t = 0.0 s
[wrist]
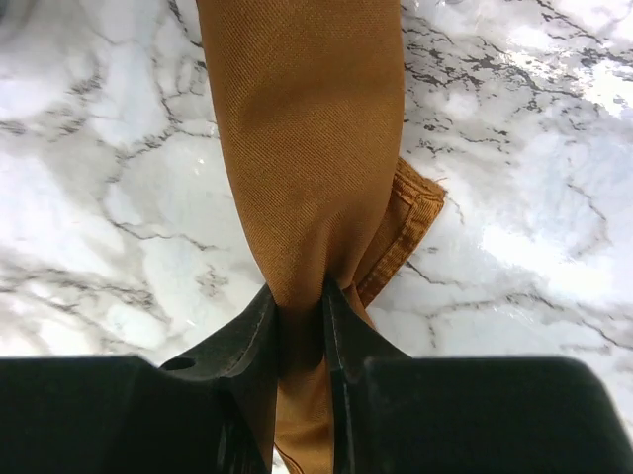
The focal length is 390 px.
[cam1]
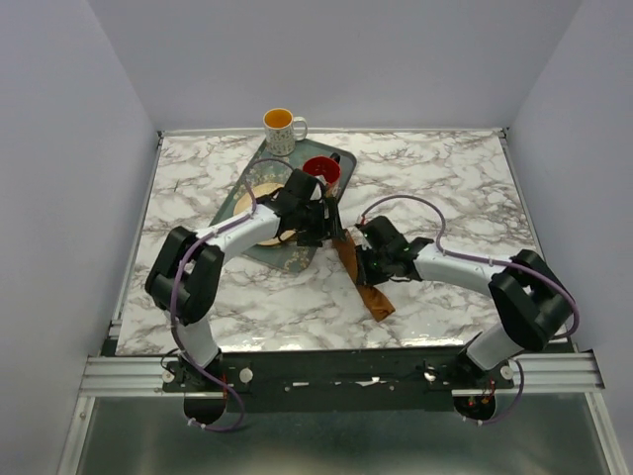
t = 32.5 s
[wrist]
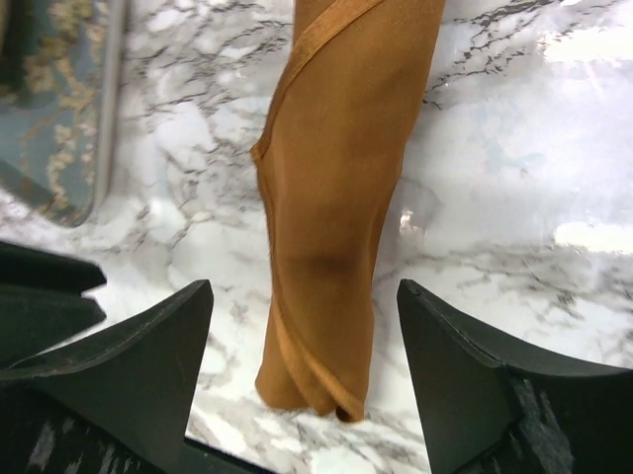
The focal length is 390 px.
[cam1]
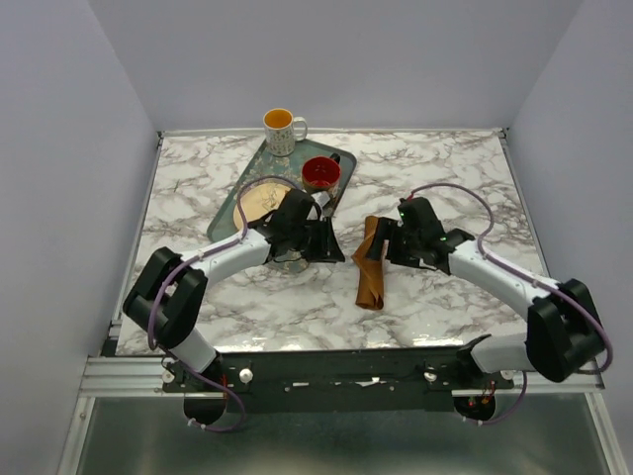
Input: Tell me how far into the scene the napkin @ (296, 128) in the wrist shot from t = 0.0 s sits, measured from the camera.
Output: 10.6 centimetres or so.
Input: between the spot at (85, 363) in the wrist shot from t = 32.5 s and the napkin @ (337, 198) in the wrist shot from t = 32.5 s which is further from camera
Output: The napkin @ (337, 198) in the wrist shot from t = 32.5 s sits farther back.
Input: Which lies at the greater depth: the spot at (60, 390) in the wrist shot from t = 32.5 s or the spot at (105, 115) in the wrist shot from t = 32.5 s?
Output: It's the spot at (105, 115) in the wrist shot from t = 32.5 s.
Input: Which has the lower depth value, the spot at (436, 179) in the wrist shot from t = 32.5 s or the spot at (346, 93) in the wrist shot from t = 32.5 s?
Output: The spot at (346, 93) in the wrist shot from t = 32.5 s is in front.
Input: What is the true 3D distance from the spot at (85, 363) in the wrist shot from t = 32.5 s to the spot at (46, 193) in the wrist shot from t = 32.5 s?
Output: I'd say 27.5 centimetres.
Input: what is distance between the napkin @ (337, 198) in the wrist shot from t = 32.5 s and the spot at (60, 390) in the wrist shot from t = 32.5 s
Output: Looks like 11.7 centimetres.
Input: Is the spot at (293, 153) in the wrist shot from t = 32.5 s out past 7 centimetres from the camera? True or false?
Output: true
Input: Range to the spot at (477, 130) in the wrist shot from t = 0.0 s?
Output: Close to 12.2 centimetres.
